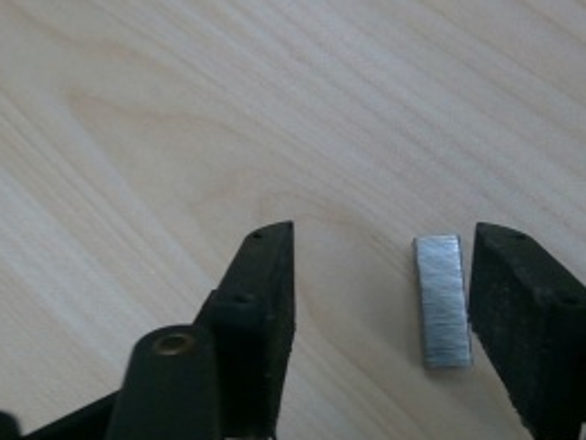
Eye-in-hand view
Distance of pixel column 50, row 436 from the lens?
Somewhere near 6.3 centimetres.
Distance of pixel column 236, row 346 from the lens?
Somewhere near 7.3 centimetres.
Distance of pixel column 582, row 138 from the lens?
Somewhere near 14.2 centimetres.
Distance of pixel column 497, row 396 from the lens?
Somewhere near 13.2 centimetres.
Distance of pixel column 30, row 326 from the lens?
Somewhere near 15.8 centimetres.
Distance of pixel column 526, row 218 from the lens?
Somewhere near 14.0 centimetres.
